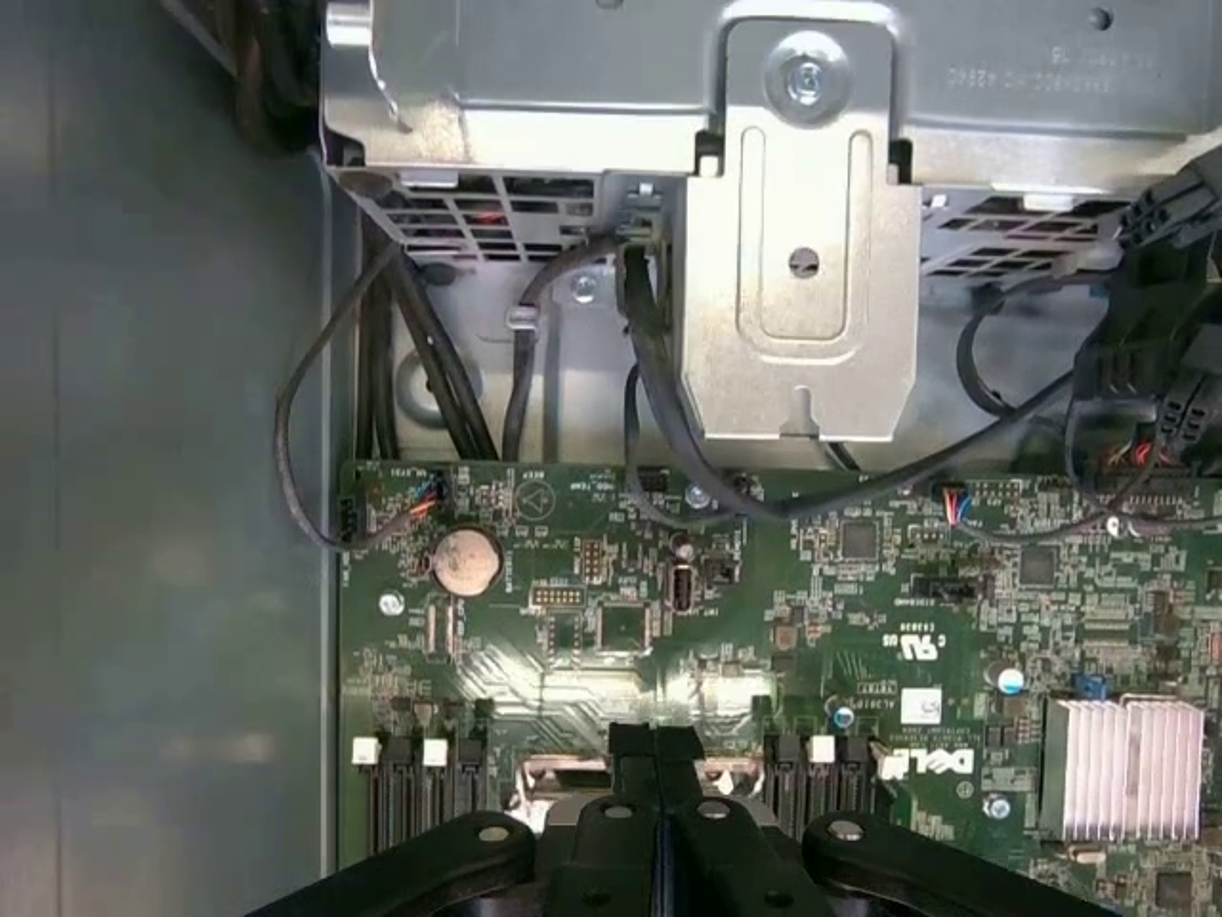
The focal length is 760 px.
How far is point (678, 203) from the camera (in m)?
0.159
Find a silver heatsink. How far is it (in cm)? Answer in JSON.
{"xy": [1123, 765], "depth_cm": 23.6}
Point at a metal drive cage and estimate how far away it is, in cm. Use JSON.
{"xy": [802, 230], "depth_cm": 15.3}
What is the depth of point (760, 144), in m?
0.152
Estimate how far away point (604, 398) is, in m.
0.250
